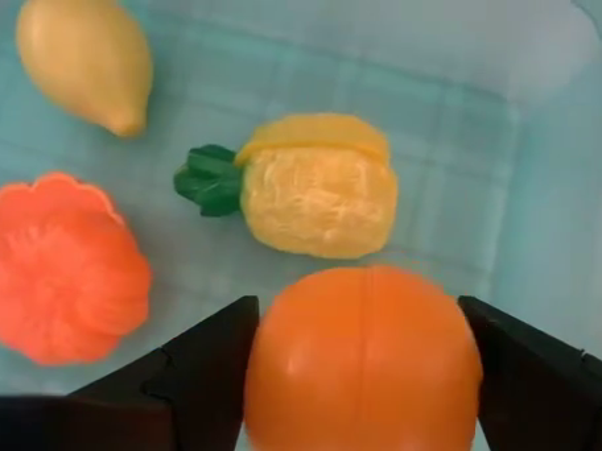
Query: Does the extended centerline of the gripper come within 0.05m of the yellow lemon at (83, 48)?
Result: No
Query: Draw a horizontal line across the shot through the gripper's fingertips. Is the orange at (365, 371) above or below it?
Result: Below
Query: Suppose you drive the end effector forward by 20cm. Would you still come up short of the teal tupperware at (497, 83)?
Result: No
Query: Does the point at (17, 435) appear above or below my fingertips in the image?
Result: Below
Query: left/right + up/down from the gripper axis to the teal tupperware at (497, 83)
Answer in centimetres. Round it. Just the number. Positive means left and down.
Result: (-7, -6)
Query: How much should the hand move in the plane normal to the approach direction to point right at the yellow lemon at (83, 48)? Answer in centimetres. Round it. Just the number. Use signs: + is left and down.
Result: (9, -7)
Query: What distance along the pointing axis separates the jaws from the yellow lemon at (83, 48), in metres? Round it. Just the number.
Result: 0.06
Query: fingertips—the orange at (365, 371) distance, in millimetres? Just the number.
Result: 33
